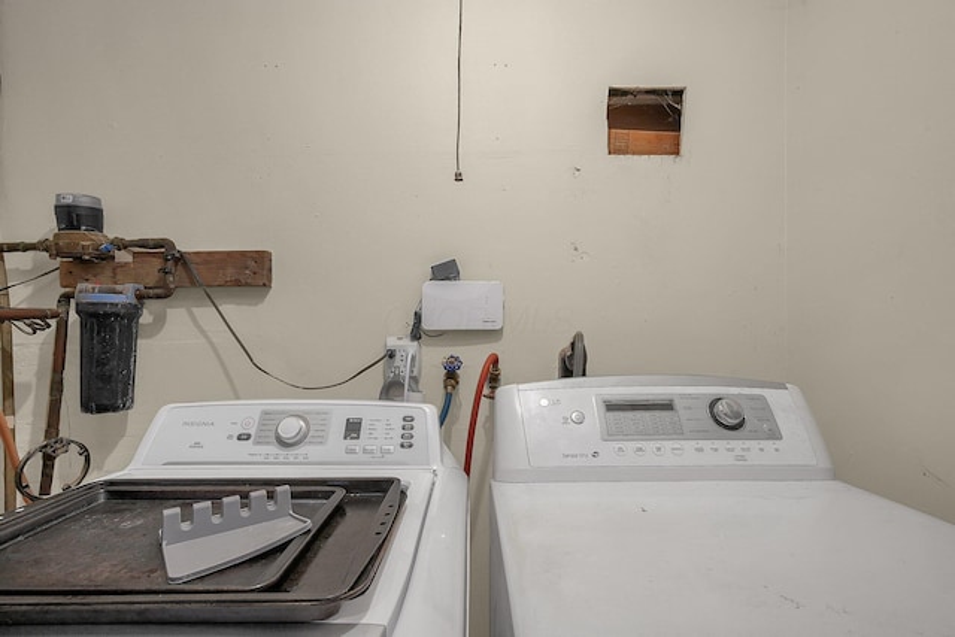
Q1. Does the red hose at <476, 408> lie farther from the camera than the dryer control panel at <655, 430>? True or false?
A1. true

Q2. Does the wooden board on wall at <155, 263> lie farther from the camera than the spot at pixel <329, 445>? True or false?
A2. true

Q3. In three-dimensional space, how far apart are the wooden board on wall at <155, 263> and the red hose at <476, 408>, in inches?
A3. 34.2 in

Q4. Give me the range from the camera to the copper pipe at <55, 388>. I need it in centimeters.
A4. 133.8 cm

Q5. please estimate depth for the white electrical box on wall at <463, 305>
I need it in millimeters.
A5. 1395 mm

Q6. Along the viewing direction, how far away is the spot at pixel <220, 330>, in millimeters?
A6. 1428 mm

